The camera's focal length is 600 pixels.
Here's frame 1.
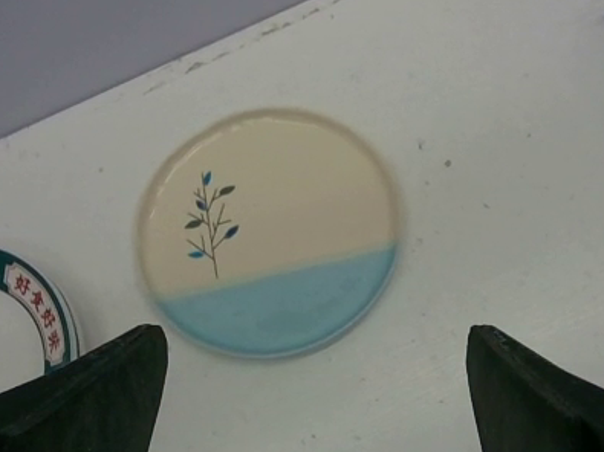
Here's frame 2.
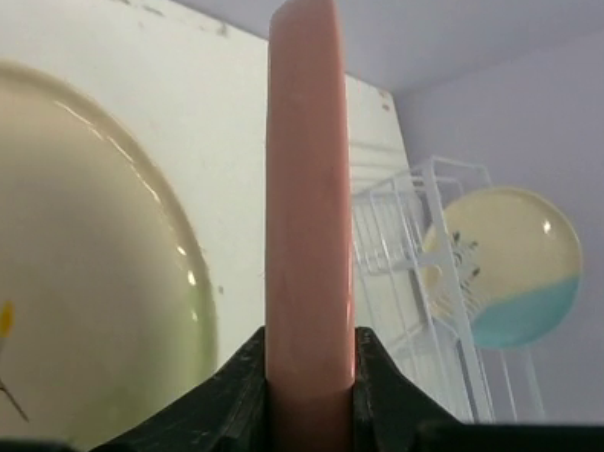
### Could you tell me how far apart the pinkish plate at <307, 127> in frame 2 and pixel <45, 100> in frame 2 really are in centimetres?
23.9 centimeters

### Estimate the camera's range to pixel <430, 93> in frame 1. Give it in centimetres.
50.2 centimeters

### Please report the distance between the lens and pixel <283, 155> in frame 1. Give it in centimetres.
49.5 centimeters

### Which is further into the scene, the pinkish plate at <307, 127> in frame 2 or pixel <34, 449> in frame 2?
the pinkish plate at <307, 127> in frame 2

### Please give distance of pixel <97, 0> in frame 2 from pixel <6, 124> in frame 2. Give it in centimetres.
11.6 centimeters

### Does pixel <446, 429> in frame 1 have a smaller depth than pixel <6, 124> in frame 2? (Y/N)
N

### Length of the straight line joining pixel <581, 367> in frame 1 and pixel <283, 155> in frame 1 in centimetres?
27.8 centimeters

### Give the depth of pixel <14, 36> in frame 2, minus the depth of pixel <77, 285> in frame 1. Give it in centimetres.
-16.7 centimeters

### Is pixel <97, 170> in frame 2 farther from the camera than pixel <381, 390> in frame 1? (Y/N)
N

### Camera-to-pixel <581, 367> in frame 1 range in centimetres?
39.8 centimeters

